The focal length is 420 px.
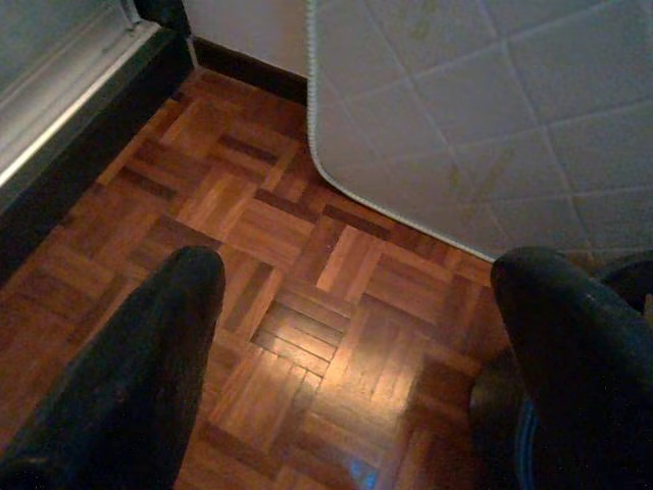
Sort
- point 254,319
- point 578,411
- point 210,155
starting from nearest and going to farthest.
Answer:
point 578,411, point 254,319, point 210,155

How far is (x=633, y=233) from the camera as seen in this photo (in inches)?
19.58

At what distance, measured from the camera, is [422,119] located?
49.9 cm

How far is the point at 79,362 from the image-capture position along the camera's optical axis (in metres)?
0.062

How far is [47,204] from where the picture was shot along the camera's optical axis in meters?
0.648

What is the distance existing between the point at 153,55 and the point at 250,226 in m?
0.361

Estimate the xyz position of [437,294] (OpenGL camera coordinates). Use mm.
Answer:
(169, -78, -657)

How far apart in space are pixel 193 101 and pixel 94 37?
0.611 ft

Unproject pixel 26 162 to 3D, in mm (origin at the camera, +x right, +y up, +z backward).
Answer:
(-458, 125, -615)

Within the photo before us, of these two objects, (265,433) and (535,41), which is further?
(265,433)

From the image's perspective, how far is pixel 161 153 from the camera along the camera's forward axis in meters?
0.746

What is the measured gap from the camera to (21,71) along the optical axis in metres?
0.624

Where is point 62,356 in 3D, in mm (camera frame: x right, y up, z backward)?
(-384, -159, -587)

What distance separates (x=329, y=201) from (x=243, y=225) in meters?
0.152

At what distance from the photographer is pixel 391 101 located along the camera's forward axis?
49.7 centimetres

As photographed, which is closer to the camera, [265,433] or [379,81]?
[379,81]

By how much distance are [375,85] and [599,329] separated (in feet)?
1.532

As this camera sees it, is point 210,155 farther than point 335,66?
Yes

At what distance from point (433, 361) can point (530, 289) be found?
0.562 metres

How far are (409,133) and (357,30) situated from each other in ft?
0.472

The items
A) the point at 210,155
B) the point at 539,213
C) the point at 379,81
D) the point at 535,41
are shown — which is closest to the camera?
the point at 535,41

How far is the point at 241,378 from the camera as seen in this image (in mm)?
589

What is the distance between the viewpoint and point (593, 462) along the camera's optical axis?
6.7 cm
